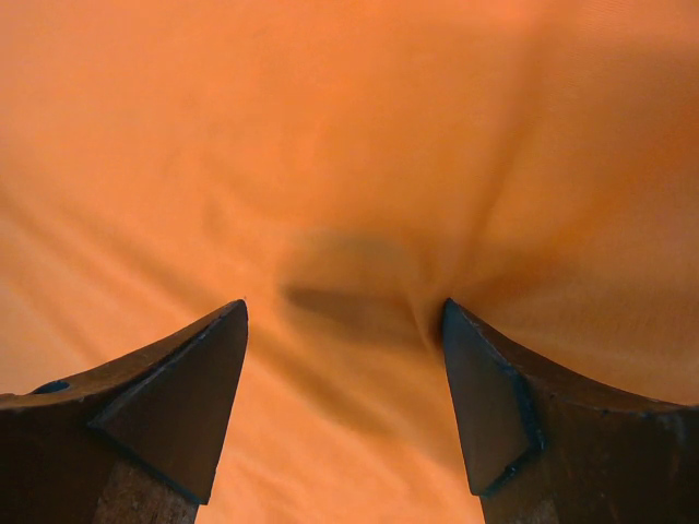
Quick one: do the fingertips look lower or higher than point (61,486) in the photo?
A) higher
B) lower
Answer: A
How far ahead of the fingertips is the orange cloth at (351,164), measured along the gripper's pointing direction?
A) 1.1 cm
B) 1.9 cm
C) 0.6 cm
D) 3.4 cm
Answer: D
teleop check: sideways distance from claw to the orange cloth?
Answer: right by 0.3 cm
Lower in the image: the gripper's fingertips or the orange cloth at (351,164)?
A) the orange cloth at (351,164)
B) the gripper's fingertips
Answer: B
